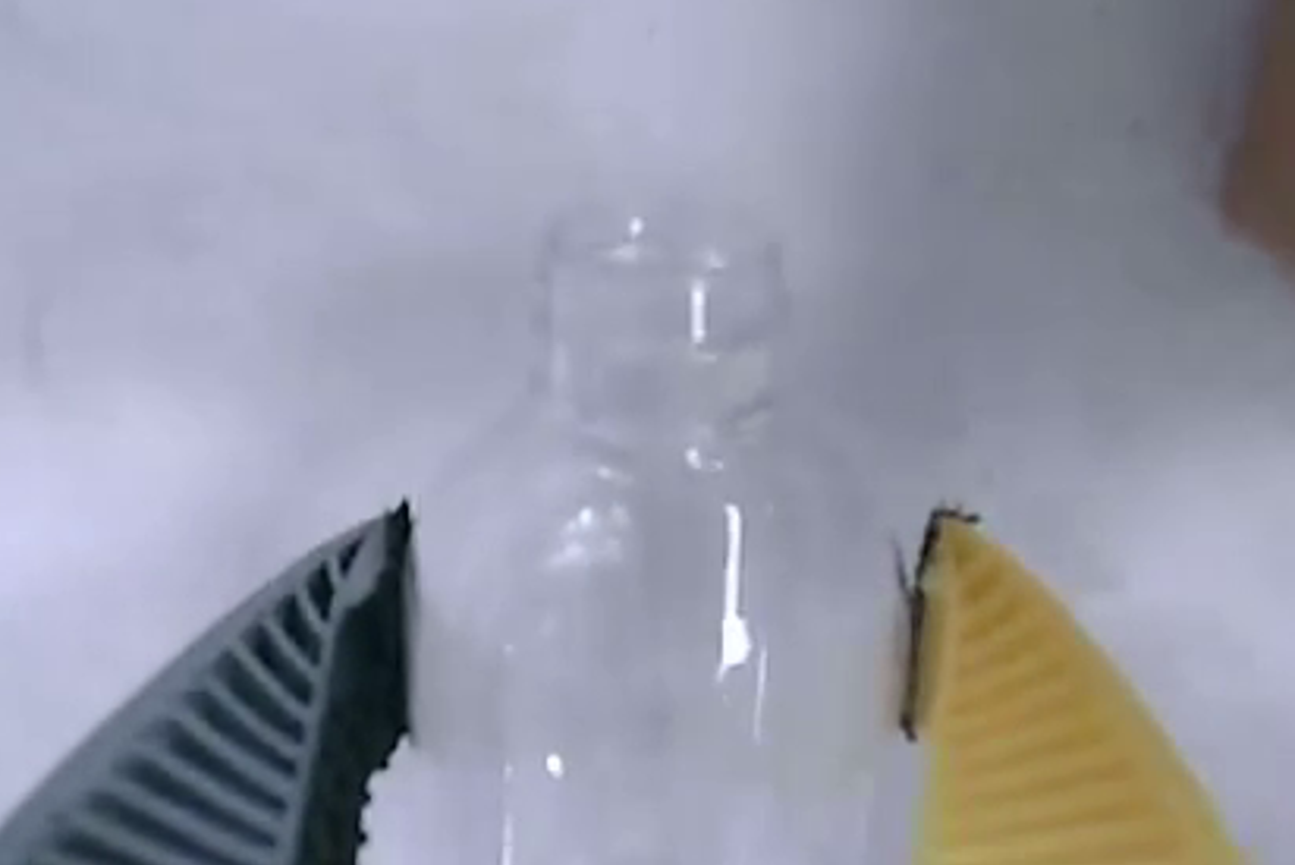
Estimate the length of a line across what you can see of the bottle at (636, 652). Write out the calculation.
Actual span ≈ 4.4 cm
Edges: (416, 652), (897, 652)
Span in the image = 897 - 416 = 481 px
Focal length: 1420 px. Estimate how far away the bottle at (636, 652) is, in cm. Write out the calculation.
Depth = focal length · actual span / span in the image = 1420 · 4.4 / 481 = 13.0 cm
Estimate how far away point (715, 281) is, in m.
0.136
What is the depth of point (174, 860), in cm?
9.0
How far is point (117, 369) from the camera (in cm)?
14.4
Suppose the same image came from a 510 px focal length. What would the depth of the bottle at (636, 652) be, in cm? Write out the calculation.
Depth = focal length · actual span / span in the image = 510 · 4.4 / 481 = 4.7 cm
